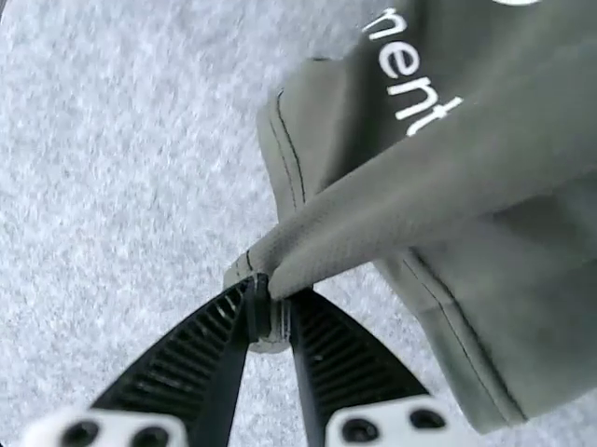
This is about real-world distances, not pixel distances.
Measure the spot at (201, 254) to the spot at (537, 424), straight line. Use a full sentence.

distance from the spot at (201, 254) to the spot at (537, 424) is roughly 17.8 cm

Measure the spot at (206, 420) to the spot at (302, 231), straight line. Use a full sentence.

distance from the spot at (206, 420) to the spot at (302, 231) is roughly 6.7 cm

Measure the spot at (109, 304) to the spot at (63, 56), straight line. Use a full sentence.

distance from the spot at (109, 304) to the spot at (63, 56) is roughly 15.4 cm

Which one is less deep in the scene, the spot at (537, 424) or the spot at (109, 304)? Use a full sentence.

Between the spot at (537, 424) and the spot at (109, 304), the one more in the foreground is the spot at (537, 424).

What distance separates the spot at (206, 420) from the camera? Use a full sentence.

The distance from the camera to the spot at (206, 420) is 8.0 cm.

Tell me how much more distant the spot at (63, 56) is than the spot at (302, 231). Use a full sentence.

With the spot at (302, 231) set to zero depth, the spot at (63, 56) sits at 10.6 cm.

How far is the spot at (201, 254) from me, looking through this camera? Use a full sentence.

In this image, the depth of the spot at (201, 254) is roughly 23.7 cm.

